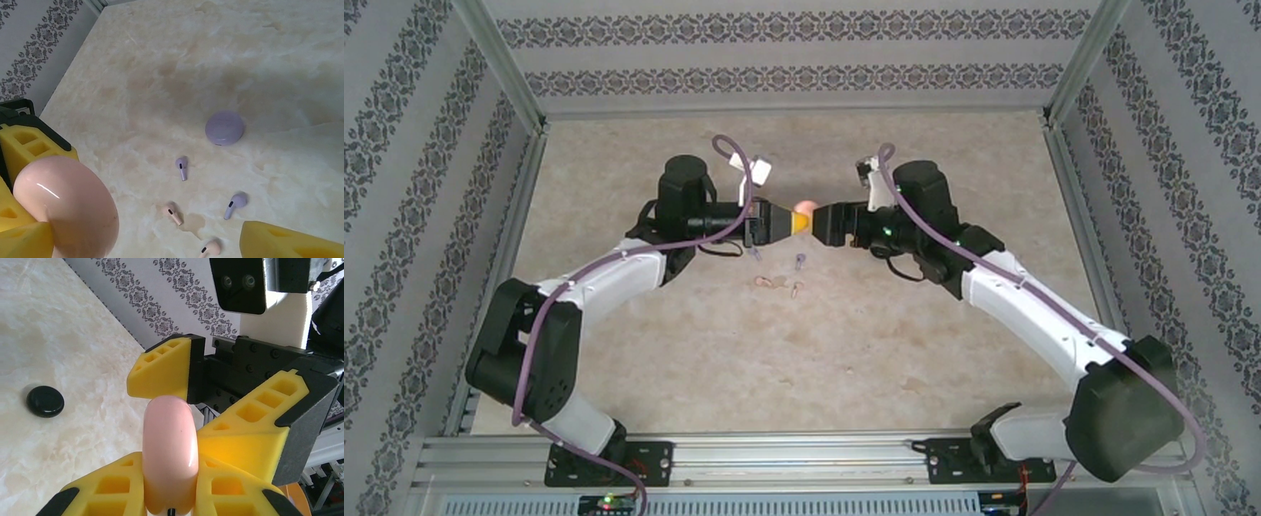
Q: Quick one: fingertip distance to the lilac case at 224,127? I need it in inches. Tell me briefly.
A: 9.8 inches from the fingertips.
